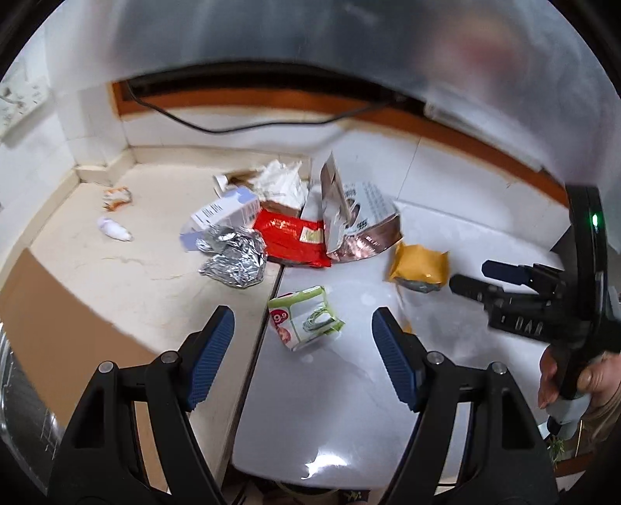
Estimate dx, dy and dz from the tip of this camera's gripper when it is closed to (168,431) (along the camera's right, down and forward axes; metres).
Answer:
(-0.036, 0.014, -0.089)

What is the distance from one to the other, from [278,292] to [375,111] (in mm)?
271

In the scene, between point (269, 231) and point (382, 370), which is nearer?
point (382, 370)

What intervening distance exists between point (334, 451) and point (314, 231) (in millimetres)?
244

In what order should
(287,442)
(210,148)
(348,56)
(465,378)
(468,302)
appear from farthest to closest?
1. (210,148)
2. (468,302)
3. (348,56)
4. (287,442)
5. (465,378)

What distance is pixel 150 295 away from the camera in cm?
22.7

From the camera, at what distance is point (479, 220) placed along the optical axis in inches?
14.55

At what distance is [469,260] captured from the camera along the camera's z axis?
12.38 inches

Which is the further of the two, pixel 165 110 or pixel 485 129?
pixel 165 110

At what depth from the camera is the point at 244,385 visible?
19.7 cm

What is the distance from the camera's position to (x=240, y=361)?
0.681 feet

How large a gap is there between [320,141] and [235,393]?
1.142 ft

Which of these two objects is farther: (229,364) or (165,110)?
(165,110)

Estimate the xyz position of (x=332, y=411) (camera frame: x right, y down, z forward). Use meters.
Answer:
(0.026, 0.157, 0.188)

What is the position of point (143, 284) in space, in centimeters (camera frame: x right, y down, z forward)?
(-18.9, 4.6, 23.4)

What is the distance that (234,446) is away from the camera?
6.22 inches

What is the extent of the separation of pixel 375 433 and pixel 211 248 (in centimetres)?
25.5

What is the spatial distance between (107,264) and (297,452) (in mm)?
320

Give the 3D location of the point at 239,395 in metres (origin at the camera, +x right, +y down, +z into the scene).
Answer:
(-0.062, 0.141, 0.189)

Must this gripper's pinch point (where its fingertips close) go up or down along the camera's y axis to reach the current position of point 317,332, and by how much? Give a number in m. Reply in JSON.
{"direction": "down", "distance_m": 0.044}

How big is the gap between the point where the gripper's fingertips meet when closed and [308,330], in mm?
93

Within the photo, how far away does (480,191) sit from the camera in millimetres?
329

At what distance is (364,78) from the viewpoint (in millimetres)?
232

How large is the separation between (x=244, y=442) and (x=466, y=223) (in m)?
0.466

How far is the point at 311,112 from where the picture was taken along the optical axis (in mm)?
309

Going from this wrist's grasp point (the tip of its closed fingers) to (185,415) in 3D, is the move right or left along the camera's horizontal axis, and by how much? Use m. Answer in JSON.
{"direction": "left", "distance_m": 0.035}

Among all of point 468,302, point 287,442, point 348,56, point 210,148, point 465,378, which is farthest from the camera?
point 210,148
